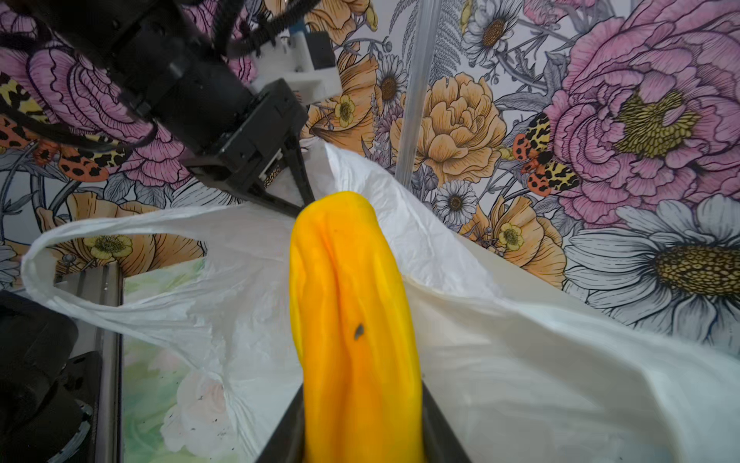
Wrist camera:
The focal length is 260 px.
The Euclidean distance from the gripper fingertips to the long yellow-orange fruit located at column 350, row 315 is 3.2 cm.
